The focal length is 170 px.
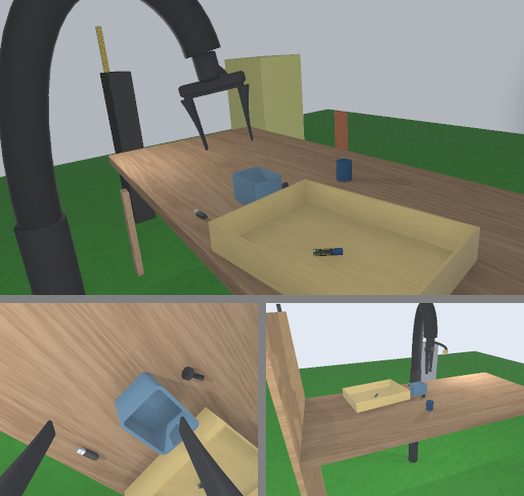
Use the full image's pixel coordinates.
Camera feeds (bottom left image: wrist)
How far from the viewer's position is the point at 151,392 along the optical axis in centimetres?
19.4

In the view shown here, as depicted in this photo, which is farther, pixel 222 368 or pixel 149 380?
pixel 222 368

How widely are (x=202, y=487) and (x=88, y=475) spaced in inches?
9.77

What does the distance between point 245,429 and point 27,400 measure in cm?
38.9

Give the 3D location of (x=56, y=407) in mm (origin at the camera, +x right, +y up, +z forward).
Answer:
(-103, -11, 241)

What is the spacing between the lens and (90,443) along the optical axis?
280 mm

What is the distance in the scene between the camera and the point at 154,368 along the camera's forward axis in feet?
0.798

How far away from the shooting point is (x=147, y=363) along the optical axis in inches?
9.38

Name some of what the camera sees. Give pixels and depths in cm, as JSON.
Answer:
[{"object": "plug", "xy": [88, 453], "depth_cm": 27.5}, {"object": "bin", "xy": [152, 414], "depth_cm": 27.3}, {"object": "bolt", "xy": [190, 373], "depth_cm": 23.6}]

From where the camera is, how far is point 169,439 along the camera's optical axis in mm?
249

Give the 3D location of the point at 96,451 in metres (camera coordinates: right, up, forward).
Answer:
(-0.056, -0.090, 0.289)

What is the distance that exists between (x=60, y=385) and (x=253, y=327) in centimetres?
28.8

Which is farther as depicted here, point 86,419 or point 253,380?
point 253,380

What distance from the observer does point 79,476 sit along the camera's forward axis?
4.986ft

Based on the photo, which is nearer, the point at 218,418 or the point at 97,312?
the point at 97,312

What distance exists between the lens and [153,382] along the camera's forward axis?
0.203 metres

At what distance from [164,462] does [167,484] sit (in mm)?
91

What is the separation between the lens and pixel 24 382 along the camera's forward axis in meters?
0.219
